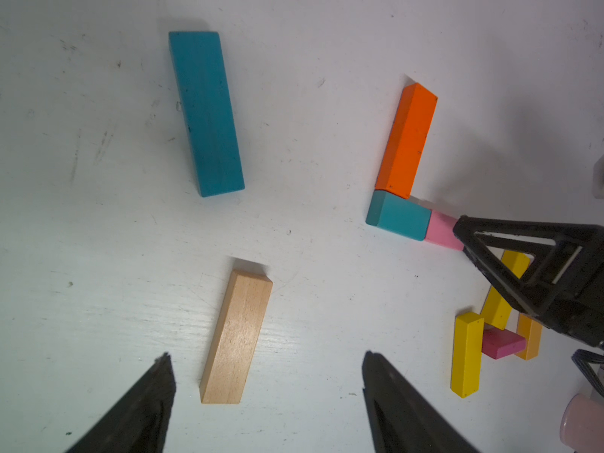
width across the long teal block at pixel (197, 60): 1 inch
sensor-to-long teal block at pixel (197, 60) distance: 6 inches
